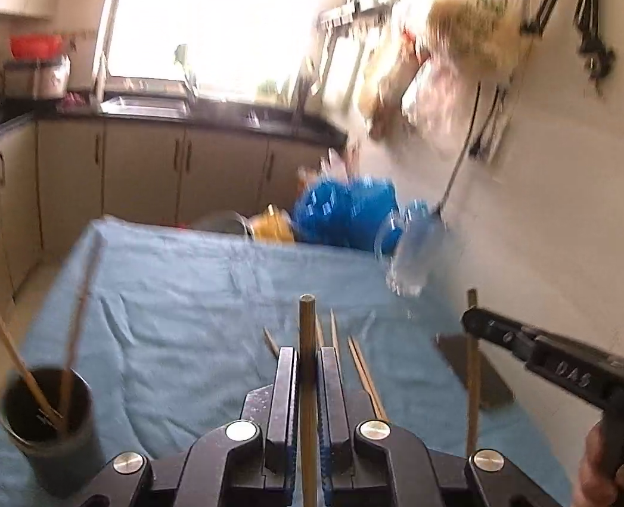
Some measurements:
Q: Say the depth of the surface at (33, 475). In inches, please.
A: 8.4 inches
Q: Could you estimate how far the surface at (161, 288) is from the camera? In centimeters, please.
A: 52.6 centimeters
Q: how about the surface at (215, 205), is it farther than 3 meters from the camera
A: no
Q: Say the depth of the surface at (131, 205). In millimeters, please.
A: 1541 millimeters
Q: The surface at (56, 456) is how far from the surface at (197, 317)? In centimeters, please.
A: 31.4 centimeters
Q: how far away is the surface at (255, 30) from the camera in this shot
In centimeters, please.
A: 182.3 centimeters
